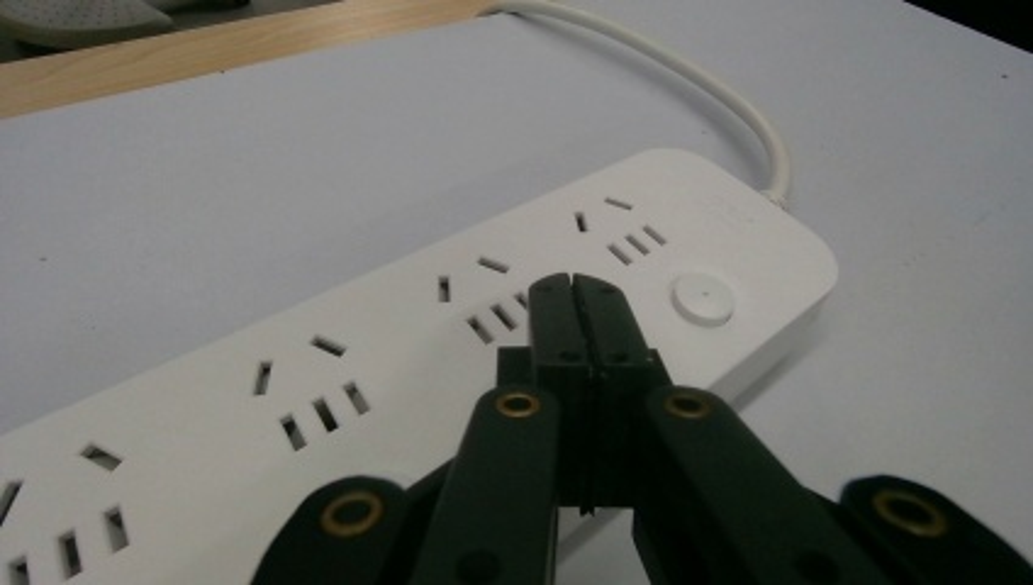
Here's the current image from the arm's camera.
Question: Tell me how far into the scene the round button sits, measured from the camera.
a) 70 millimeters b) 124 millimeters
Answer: b

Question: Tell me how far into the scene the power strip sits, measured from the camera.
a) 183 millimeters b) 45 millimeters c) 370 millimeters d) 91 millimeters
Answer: d

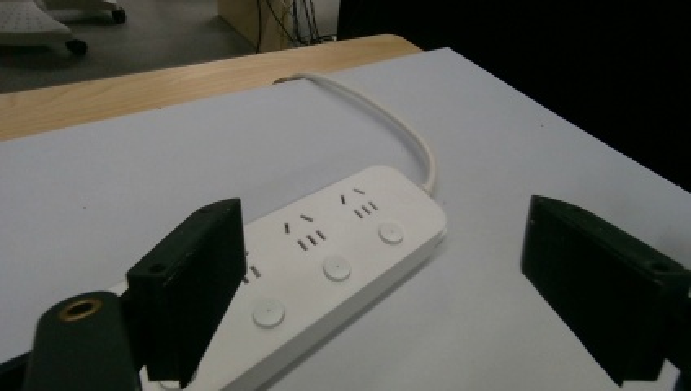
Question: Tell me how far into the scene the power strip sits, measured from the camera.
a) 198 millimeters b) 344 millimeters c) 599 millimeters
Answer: a

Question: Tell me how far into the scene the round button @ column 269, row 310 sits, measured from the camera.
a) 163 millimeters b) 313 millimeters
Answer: a

